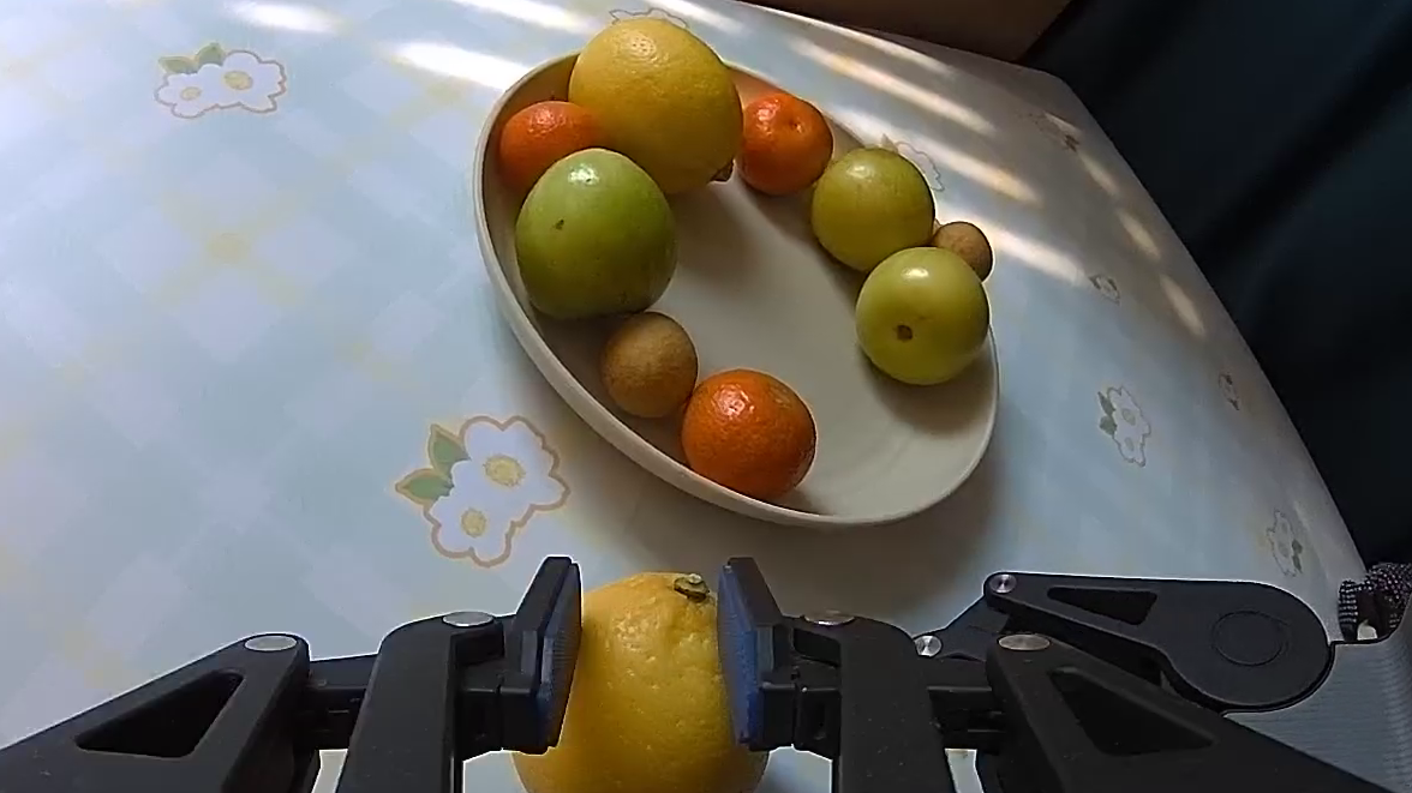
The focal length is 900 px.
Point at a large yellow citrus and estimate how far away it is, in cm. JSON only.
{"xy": [663, 100], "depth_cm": 27.4}
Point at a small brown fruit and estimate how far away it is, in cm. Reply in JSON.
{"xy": [650, 365], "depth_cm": 24.0}
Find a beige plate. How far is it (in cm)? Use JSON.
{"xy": [757, 295], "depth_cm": 31.0}
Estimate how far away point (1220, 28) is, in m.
0.535
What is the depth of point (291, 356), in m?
0.224
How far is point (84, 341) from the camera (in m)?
0.198
